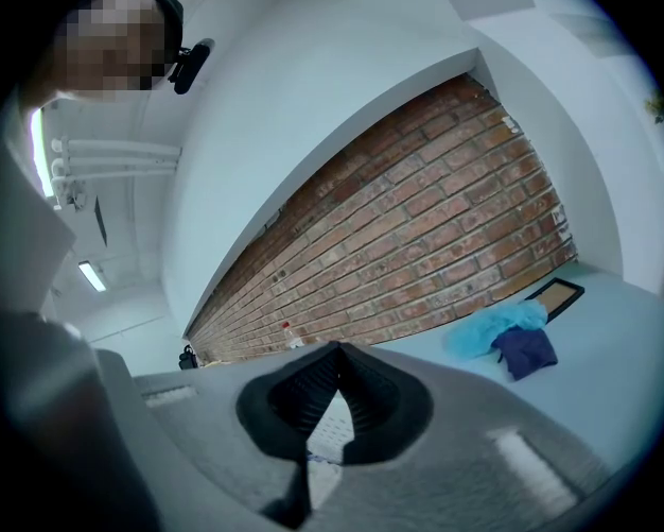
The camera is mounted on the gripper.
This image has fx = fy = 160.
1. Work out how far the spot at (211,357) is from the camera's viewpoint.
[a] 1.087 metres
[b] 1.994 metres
b
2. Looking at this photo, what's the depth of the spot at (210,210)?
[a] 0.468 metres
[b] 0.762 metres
b
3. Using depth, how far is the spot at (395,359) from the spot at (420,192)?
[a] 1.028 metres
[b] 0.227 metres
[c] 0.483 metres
c
